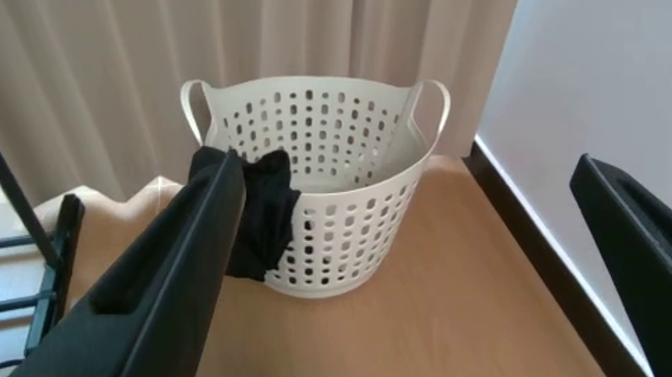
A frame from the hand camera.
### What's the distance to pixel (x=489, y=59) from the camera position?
105.1 centimeters

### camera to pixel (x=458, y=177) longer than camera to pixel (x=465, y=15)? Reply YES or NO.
YES

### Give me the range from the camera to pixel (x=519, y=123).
102.9 centimeters

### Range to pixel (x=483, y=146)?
117.9 centimeters

